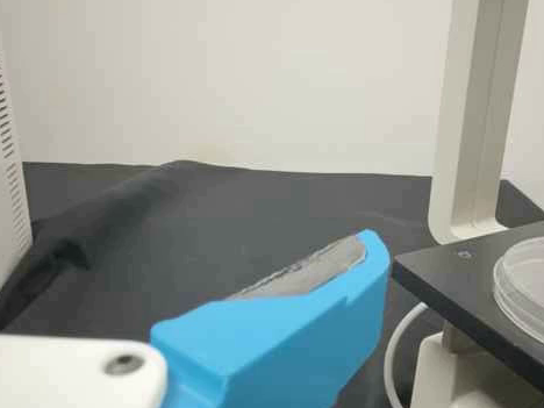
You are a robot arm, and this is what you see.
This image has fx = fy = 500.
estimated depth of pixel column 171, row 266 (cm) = 57
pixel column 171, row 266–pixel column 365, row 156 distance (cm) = 44
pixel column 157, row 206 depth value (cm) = 71
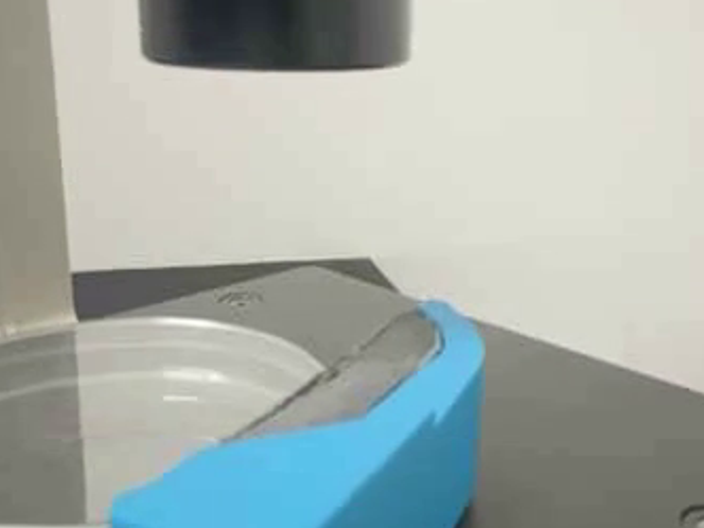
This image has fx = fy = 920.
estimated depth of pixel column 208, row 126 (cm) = 77
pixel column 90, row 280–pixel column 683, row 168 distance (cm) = 46
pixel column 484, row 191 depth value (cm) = 80
